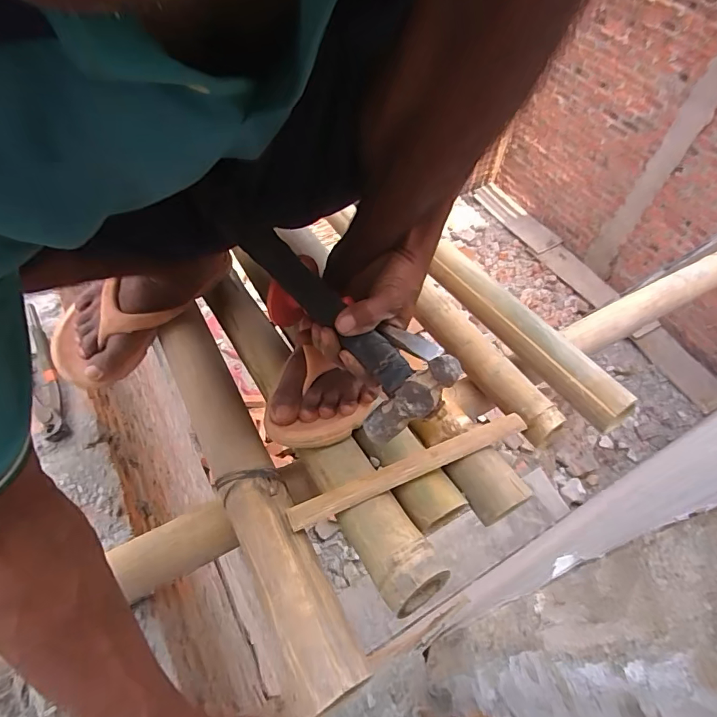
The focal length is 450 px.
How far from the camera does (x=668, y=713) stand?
16.2 cm

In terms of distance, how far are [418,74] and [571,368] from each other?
40.9 cm

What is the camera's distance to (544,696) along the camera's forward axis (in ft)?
0.937

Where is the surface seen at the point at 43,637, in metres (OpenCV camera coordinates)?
(-0.213, 0.189, 0.302)

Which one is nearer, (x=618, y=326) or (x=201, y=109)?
(x=201, y=109)

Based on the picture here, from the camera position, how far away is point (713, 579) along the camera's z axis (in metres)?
0.156

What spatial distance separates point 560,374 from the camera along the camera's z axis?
55.4 centimetres

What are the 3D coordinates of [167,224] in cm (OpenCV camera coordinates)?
(-20.8, -14.6, 48.5)

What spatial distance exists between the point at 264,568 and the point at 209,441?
0.147 m

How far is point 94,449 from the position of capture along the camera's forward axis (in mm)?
560

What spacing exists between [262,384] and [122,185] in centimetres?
29.5

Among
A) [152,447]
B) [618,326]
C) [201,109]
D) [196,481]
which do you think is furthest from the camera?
[196,481]

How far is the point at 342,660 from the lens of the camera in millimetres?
347

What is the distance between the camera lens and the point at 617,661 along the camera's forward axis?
0.633ft

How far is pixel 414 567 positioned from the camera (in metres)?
0.382

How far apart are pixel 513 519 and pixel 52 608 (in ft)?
8.335

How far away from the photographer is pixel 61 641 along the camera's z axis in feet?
1.011

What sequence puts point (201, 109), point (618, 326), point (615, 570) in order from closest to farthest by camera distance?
point (615, 570)
point (201, 109)
point (618, 326)

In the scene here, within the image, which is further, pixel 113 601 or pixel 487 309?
pixel 487 309

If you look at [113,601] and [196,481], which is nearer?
[113,601]

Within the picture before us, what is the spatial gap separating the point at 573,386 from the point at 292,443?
0.346m

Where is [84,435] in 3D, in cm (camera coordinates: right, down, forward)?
(-34.8, 9.8, 56.9)

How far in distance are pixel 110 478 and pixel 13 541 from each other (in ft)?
0.854
